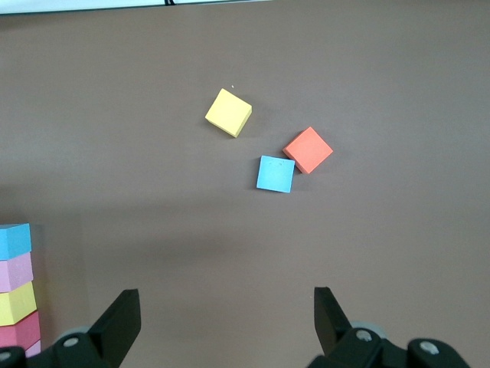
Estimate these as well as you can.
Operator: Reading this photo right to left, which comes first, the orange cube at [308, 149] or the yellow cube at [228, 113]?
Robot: the orange cube
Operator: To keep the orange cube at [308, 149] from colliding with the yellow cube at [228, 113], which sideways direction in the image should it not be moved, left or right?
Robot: left
